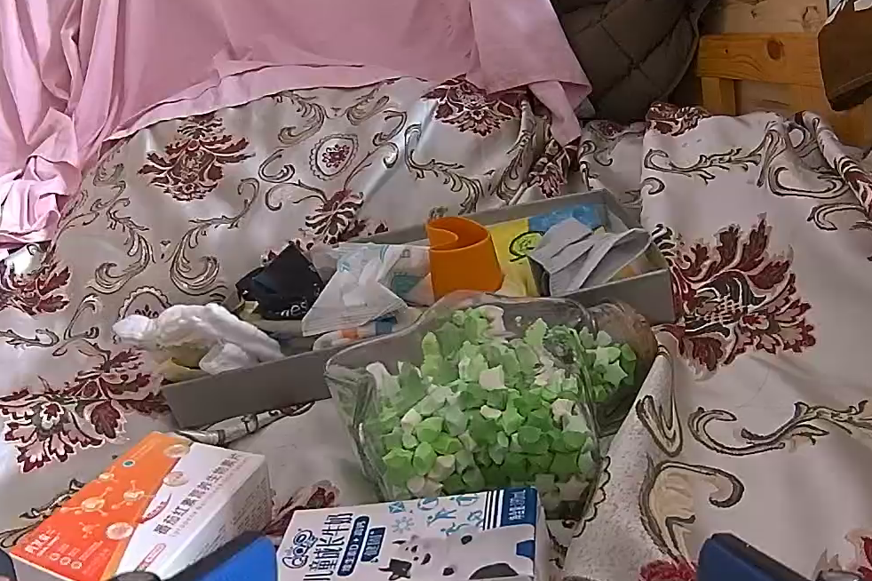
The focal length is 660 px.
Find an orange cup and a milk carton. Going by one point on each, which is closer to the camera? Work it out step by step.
Orange cup: pixel (463, 258), depth ≈ 40.9 cm
Milk carton: pixel (416, 571), depth ≈ 23.6 cm
Depths: 23.6 < 40.9
Closer to the camera: milk carton
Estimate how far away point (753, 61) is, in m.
0.62
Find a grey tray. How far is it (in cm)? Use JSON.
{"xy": [232, 395], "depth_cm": 41.0}
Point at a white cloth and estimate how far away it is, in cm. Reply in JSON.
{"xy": [195, 330], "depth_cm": 38.3}
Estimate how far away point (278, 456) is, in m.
0.37
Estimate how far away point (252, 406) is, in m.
0.41
